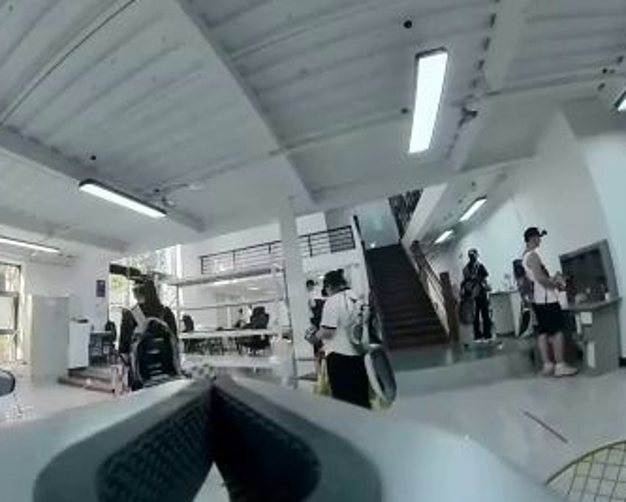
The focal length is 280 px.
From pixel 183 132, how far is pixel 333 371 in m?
2.40

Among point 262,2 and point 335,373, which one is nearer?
point 262,2

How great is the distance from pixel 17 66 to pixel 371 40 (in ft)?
7.95

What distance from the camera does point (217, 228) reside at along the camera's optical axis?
431.9 centimetres

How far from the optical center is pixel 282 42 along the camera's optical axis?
1.60m

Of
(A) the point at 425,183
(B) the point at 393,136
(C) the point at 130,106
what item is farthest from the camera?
(A) the point at 425,183

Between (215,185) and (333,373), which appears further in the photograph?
(215,185)

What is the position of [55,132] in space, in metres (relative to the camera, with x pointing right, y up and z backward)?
(-2.121, 1.044, -1.607)

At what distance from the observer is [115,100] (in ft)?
5.20

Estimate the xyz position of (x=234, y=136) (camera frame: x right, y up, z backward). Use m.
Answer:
(-0.689, 1.079, -2.437)

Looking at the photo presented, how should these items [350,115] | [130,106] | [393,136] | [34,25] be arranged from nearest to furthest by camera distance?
[34,25] → [130,106] → [350,115] → [393,136]

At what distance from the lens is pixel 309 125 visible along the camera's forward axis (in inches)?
100.78

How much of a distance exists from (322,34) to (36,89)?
205.1cm

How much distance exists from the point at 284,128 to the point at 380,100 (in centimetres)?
89.9

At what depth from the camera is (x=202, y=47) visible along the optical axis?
50.43 inches

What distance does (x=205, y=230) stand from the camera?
4.30 metres

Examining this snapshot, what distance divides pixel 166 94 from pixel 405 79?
1922 mm

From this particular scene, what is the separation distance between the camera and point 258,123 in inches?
82.71

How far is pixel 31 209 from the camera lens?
252.0cm

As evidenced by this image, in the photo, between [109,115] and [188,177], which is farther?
[188,177]

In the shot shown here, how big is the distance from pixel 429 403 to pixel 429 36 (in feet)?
10.97

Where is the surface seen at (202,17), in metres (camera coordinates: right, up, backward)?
(-0.540, 1.366, -1.250)

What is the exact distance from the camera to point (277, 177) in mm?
3383
